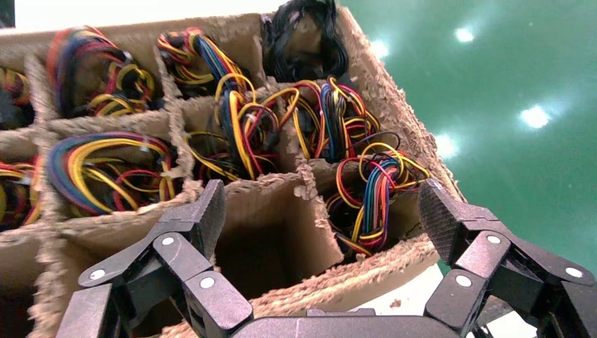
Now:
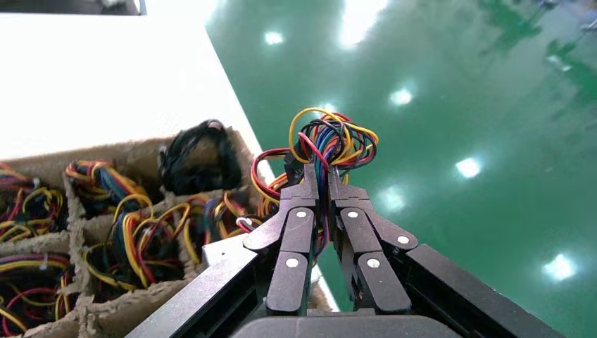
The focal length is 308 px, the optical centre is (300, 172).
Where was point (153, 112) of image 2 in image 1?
hidden
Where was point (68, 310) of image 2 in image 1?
[174, 194]
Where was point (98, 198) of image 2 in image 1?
[191, 83]
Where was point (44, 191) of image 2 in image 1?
[135, 69]
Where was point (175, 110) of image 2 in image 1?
hidden
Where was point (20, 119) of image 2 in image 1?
[91, 20]
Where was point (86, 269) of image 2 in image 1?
[190, 152]
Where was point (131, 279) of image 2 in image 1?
[238, 168]
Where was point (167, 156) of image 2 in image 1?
[271, 30]
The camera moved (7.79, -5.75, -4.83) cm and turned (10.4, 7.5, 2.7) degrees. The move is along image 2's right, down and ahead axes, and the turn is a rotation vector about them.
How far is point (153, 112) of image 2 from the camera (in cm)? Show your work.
Match in image 1: hidden, so can't triangulate
Depth ≈ 69.4 cm
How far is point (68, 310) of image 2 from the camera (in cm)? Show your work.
Match in image 1: (174, 194)
Lens distortion: small
With the camera's turn undone = (174, 194) rotated by (-10.4, -7.5, -2.7) degrees = (121, 263)
Parallax in x = 121 − 68 = 53 px
Pixels from centre = 121 − 300 = -179 px
Depth = (focal length × move right − pixels from centre × move ahead) ÷ parallax = (308 × 7.79 − (-179) × (-4.83)) ÷ 53 = (2399.32 − 864.57) ÷ 53 = 1534.75 ÷ 53 = 29.0 cm
